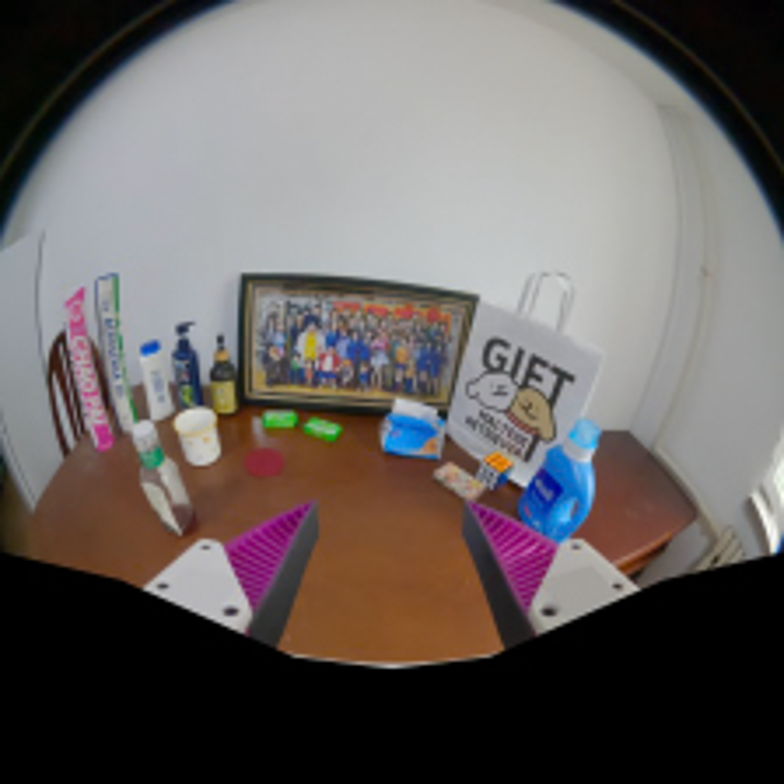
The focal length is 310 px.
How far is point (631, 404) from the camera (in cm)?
108.0
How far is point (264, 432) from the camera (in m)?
0.67
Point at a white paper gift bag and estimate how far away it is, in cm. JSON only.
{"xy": [526, 393], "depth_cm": 58.0}
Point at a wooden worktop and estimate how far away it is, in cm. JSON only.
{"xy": [369, 579], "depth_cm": 39.3}
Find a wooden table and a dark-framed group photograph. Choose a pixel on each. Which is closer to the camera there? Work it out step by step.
Wooden table: at (369, 526), depth: about 48.7 cm
Dark-framed group photograph: at (351, 344), depth: about 74.9 cm
Comparison: 48.7 < 74.9
Closer to the camera: wooden table
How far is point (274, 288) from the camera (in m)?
0.68
